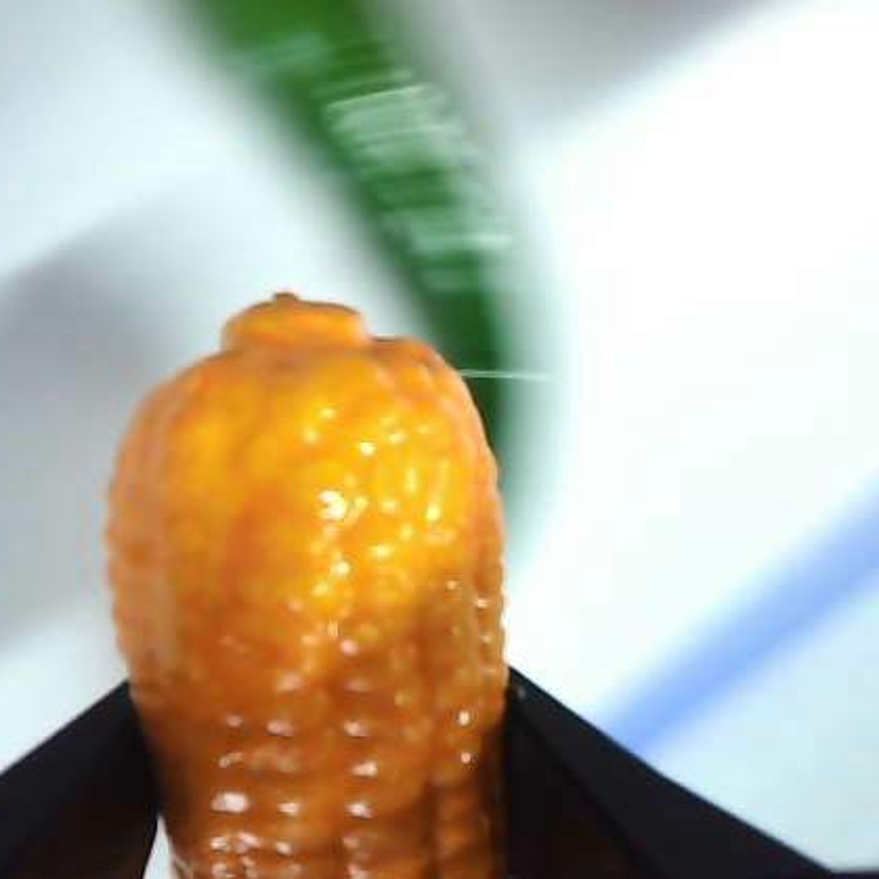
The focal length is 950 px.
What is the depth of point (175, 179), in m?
0.19
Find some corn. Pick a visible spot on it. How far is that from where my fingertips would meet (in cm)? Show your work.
Where the fingertips would meet: pixel (325, 694), depth ~ 13.3 cm
Corn: pixel (303, 533), depth ~ 9.5 cm
Forward = object depth - fingertip depth = 9.5 - 13.3 = -3.8 cm
Right of the fingertips ~ -0.2 cm
Down from the fingertips ~ -2.4 cm
Straight-line distance = sqrt(forward**2 + right**2 + down**2) = sqrt((-3.8)**2 + (-0.2)**2 + (-2.4)**2) = 4.5 cm
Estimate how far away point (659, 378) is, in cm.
23.3
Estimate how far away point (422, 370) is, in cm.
10.4
